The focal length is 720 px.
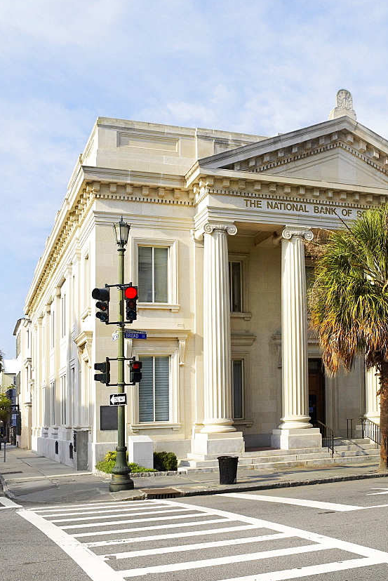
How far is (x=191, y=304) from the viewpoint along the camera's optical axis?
27.7 meters

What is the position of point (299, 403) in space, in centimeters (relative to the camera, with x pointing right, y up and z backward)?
(393, -417, -2688)

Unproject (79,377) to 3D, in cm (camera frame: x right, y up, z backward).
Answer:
(-503, -384, -3177)

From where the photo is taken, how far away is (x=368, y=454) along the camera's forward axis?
89.1ft

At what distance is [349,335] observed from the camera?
2178 cm

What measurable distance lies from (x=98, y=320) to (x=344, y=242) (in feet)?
31.4

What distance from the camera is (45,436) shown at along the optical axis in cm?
4447

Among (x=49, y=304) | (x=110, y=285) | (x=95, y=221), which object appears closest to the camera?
(x=110, y=285)

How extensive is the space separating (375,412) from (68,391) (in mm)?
14705

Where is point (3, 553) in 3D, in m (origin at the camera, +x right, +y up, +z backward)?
(-2.62, -3.62, -9.86)

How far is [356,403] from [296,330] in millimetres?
5457

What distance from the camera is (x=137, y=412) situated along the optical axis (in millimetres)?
26385

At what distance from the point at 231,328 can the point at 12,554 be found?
2005 centimetres

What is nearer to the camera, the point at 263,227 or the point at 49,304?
the point at 263,227

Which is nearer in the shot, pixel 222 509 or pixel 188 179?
pixel 222 509

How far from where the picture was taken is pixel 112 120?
2753 centimetres

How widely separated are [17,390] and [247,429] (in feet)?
165

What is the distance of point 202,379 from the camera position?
90.2 feet

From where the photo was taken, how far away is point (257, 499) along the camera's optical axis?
52.6ft

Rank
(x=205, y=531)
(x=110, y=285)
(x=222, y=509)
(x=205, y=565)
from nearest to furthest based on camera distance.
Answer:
(x=205, y=565)
(x=205, y=531)
(x=222, y=509)
(x=110, y=285)

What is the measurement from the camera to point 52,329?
1785 inches

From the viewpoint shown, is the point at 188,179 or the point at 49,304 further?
the point at 49,304

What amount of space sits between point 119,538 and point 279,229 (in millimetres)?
18751
